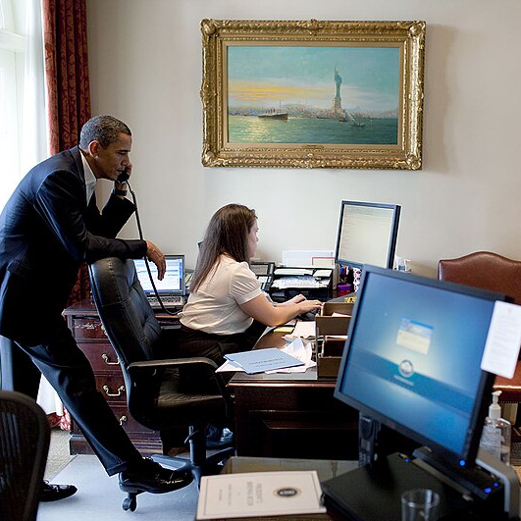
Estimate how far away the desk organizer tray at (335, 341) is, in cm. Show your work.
Opposite edges: (337, 298), (320, 378)
True size ~ 27.7 cm
Size in the image = sqrt((337 - 320)**2 + (378 - 298)**2) = 82 px
Focal length ~ 730 px
Distance from the camera = focal length * true size / size in the image = 730 * 27.7 / 82 = 246.6 cm
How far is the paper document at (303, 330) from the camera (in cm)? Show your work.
Opposite edges: (291, 334), (316, 334)
True size ~ 10.9 cm
Size in the image = 316 - 291 = 25 px
Distance from the camera = focal length * true size / size in the image = 730 * 10.9 / 25 = 318.3 cm
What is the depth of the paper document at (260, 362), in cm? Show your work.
Opposite edges: (225, 356), (304, 364)
True size ~ 29.1 cm
Size in the image = sqrt((304 - 225)**2 + (364 - 356)**2) = 79 px
Distance from the camera = focal length * true size / size in the image = 730 * 29.1 / 79 = 268.9 cm
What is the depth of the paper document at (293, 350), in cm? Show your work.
Opposite edges: (266, 372), (312, 343)
True size ~ 20.8 cm
Size in the image = sqrt((312 - 266)**2 + (372 - 343)**2) = 54 px
Distance from the camera = focal length * true size / size in the image = 730 * 20.8 / 54 = 281.2 cm
